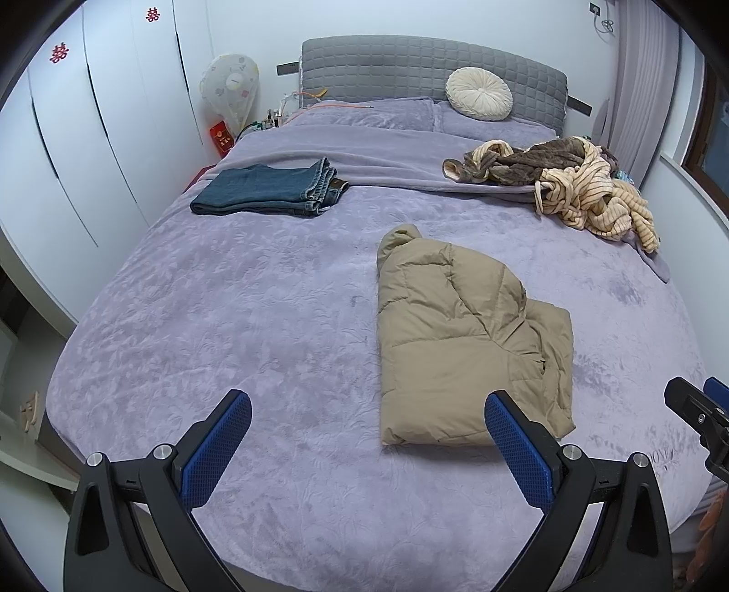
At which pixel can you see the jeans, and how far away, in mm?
x=268, y=189, 720 millimetres
